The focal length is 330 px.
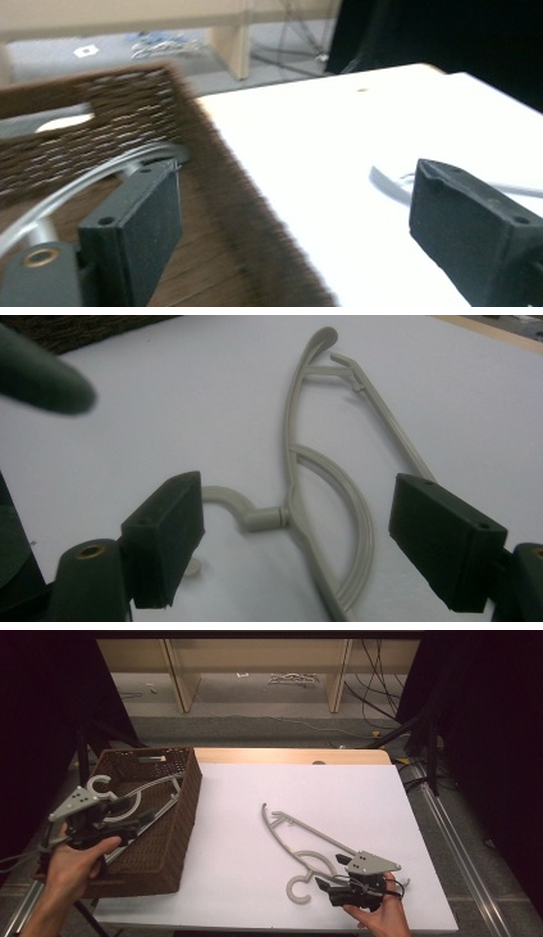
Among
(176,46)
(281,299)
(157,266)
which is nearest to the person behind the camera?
(157,266)

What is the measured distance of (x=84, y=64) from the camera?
1841 mm

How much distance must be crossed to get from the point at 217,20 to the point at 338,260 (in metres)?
1.568

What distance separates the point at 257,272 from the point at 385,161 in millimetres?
268

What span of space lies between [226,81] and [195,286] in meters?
1.672

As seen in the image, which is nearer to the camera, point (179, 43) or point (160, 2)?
point (160, 2)

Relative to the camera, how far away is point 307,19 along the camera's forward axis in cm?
182.8

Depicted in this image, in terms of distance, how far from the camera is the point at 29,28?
1.320m

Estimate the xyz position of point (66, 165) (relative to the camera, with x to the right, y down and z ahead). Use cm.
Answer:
(-21.5, 1.3, 34.3)

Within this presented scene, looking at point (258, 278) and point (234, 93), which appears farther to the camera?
point (234, 93)

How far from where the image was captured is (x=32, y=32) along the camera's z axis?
4.378ft

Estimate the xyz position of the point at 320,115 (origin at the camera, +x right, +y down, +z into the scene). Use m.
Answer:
(0.078, -0.060, 0.520)

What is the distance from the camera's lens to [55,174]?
341mm

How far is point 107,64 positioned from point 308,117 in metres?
1.744

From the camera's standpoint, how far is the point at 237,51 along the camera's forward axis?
5.962 feet

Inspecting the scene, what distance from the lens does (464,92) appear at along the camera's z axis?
0.642 meters

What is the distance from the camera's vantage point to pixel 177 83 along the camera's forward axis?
31.6 centimetres

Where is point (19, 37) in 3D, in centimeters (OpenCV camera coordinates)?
(-102.8, -47.2, 132.5)

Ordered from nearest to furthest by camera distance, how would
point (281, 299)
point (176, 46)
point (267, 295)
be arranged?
point (281, 299) < point (267, 295) < point (176, 46)

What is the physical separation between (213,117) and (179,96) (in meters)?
0.186

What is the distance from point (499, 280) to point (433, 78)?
69.6 centimetres

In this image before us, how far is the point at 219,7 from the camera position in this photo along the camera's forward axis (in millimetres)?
1602

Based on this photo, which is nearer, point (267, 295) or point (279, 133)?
point (267, 295)
